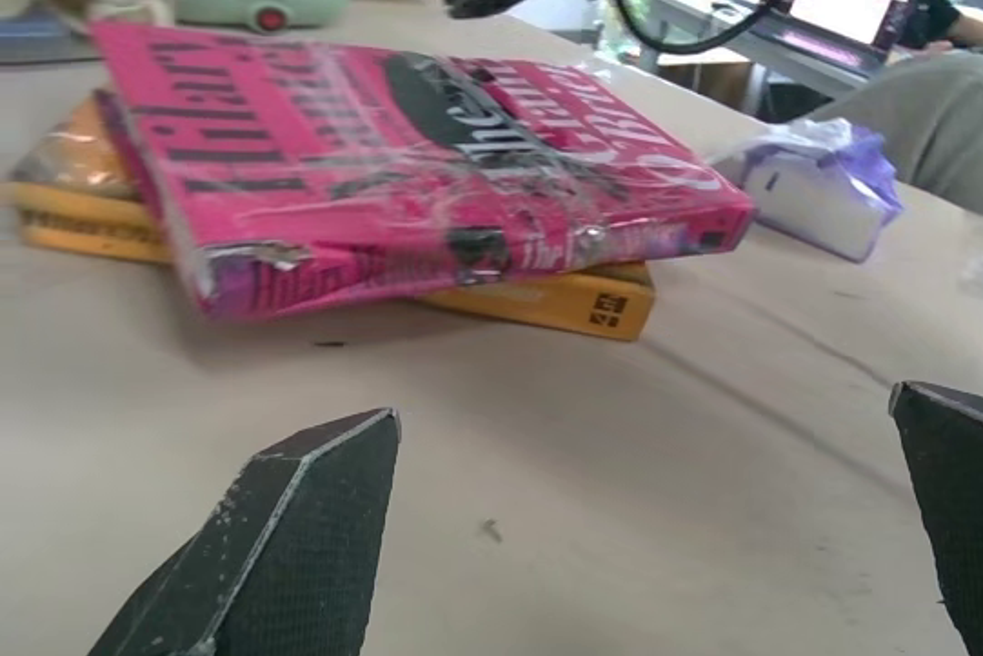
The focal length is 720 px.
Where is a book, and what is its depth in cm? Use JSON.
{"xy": [313, 175], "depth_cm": 22.4}
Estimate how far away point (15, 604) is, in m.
0.143
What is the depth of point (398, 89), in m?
0.294
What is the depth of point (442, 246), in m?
0.223
